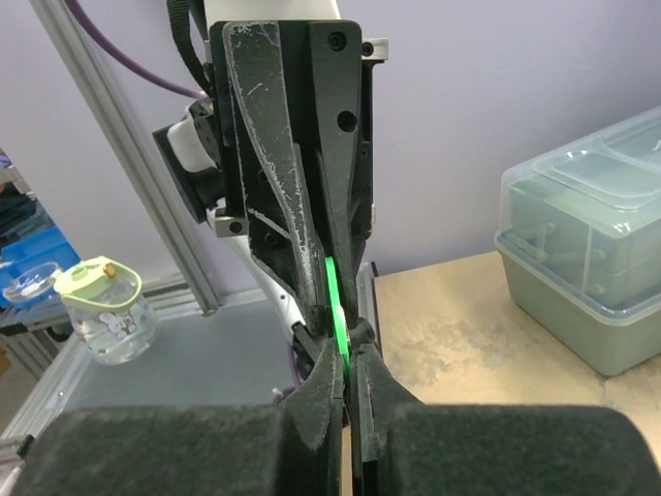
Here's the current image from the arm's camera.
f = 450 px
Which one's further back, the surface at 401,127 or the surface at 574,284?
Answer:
The surface at 401,127.
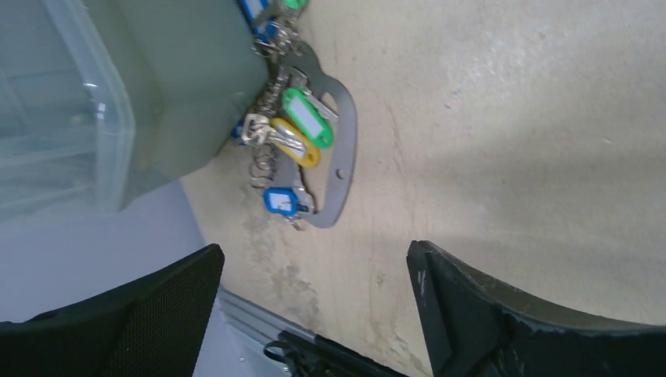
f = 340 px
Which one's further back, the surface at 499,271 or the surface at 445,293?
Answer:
The surface at 499,271.
